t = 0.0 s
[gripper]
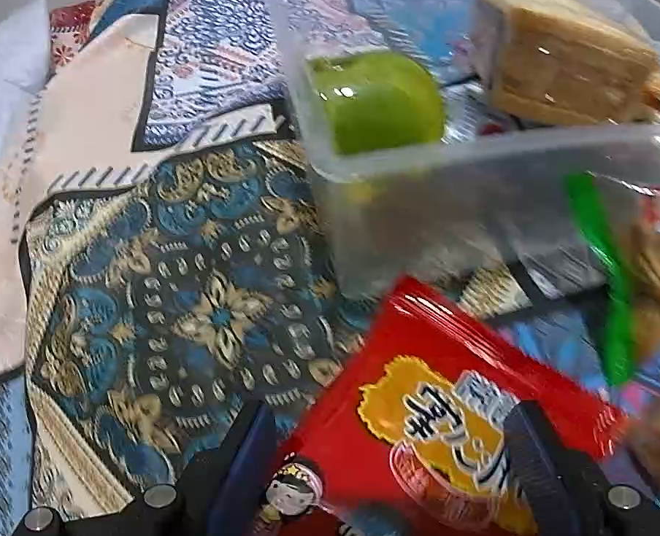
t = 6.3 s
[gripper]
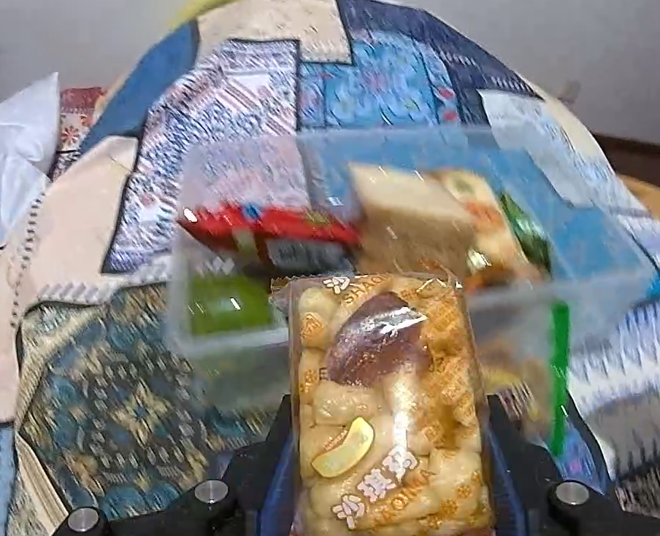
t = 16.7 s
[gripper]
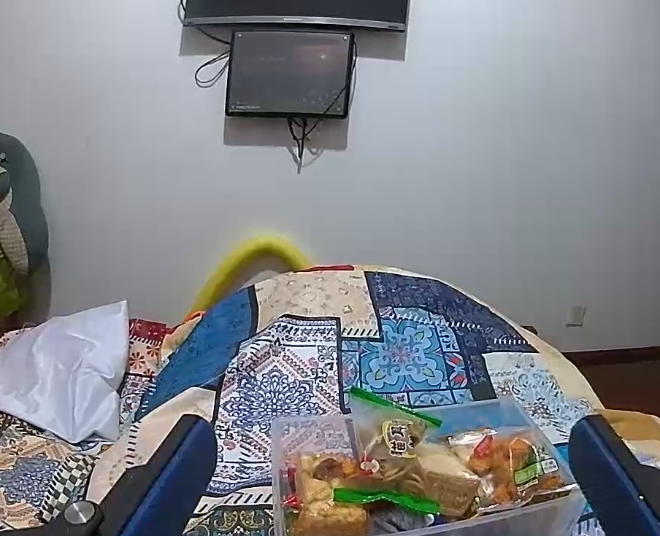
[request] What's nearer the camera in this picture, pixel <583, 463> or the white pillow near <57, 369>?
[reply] pixel <583, 463>
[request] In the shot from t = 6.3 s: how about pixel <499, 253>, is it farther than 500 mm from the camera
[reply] no
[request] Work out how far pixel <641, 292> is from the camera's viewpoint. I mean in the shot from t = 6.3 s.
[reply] 216 mm
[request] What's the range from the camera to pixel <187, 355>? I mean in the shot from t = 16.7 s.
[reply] 733 mm
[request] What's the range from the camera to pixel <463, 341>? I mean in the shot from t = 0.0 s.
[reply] 132 mm
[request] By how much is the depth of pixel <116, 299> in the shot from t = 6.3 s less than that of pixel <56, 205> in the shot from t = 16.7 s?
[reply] 1182 mm
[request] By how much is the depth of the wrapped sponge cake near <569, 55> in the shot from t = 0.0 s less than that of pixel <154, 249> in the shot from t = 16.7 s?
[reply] 1421 mm
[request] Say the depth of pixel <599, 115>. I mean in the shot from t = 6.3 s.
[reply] 1569 mm
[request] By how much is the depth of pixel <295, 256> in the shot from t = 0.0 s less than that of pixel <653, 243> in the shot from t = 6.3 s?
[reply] 141 mm
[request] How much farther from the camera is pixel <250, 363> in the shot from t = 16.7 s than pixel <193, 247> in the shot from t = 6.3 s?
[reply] 395 mm
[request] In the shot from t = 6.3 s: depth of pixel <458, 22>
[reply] 1282 mm
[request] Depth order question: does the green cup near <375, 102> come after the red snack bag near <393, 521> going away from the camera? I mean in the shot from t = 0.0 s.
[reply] yes
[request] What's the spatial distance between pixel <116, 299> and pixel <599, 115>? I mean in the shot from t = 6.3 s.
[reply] 1925 mm
